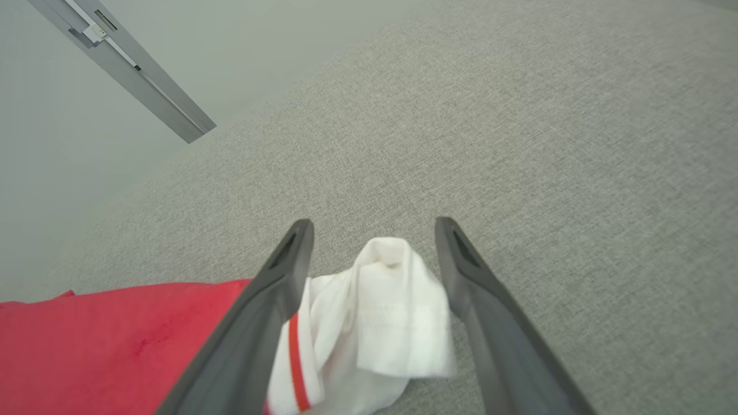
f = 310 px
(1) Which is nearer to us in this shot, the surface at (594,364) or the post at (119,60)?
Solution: the surface at (594,364)
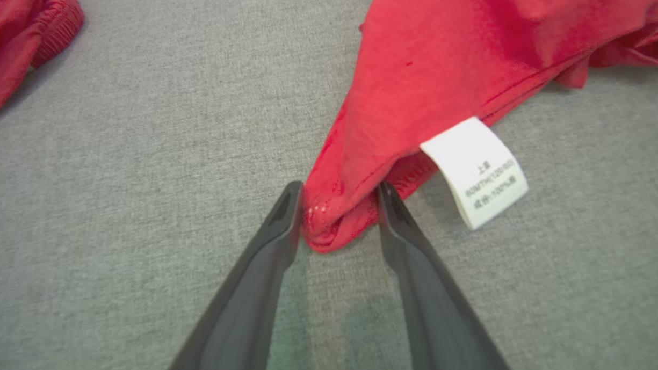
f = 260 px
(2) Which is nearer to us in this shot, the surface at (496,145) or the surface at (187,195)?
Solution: the surface at (496,145)
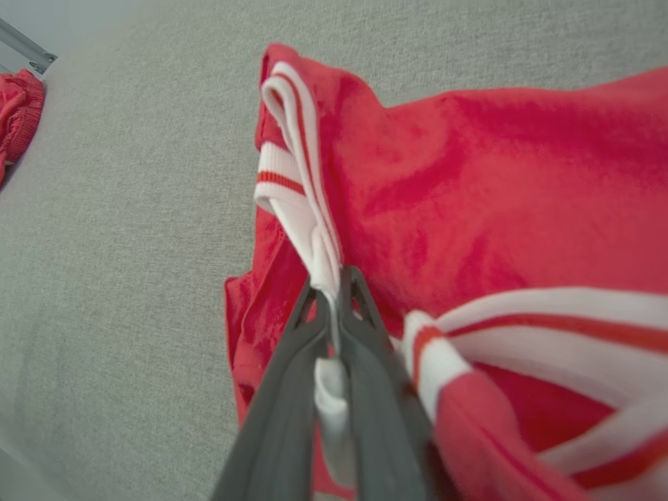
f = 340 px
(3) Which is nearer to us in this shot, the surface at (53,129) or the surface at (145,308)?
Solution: the surface at (145,308)
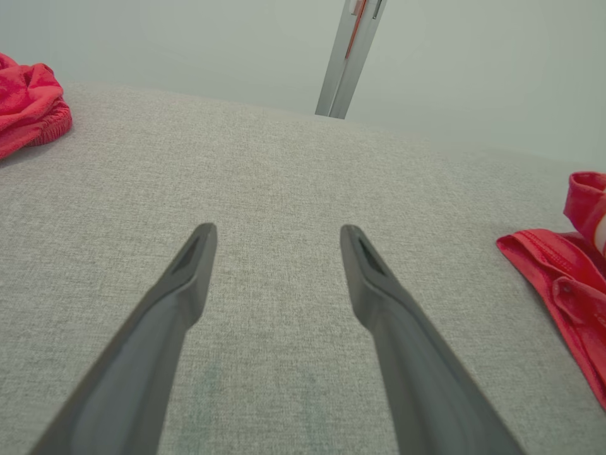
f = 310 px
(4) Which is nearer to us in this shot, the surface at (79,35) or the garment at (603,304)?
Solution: the garment at (603,304)
